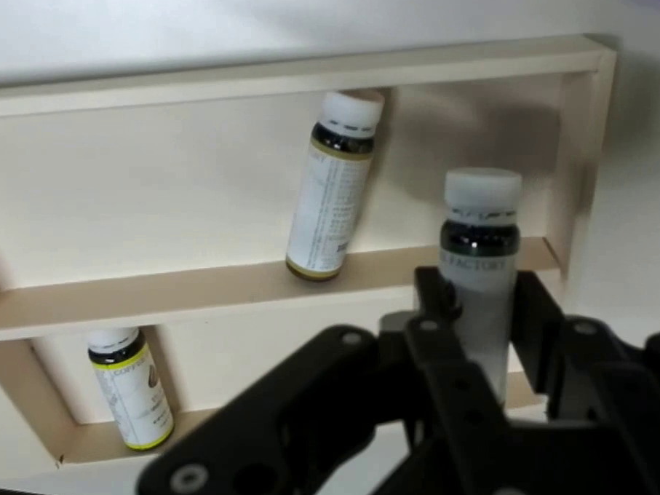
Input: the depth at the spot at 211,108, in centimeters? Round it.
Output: I'd estimate 20 centimetres.
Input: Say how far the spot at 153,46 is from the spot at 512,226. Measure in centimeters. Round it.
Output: My estimate is 14 centimetres.
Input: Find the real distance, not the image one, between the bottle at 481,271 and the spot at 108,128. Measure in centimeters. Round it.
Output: I get 15 centimetres.
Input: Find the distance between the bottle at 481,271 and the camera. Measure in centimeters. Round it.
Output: 15 centimetres from the camera.
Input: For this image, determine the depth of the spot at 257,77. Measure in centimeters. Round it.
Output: Its depth is about 18 centimetres.
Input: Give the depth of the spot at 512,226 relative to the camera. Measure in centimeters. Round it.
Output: I'd estimate 16 centimetres.
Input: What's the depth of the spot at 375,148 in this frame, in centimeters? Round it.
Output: It's 21 centimetres away.
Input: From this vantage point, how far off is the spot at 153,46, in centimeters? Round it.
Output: It's 19 centimetres away.
